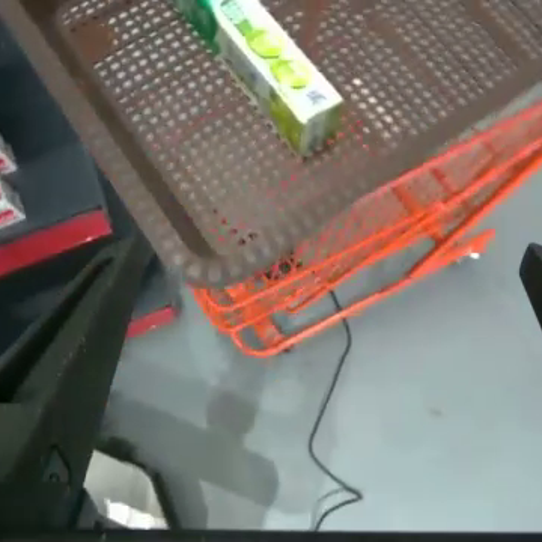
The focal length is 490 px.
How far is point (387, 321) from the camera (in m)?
1.160
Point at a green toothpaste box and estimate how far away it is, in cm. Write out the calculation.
Pixel: (234, 23)
Endpoints: (239, 79), (289, 38)
Size in pixels = √((289 − 239)² + (79 − 38)²) = 65 px
True size ≈ 5.2 cm
Distance from the camera = focal length × true size / size in pixels = 490 × 5.2 / 65 = 39.2 cm
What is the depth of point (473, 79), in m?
0.428
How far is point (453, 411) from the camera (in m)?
1.124
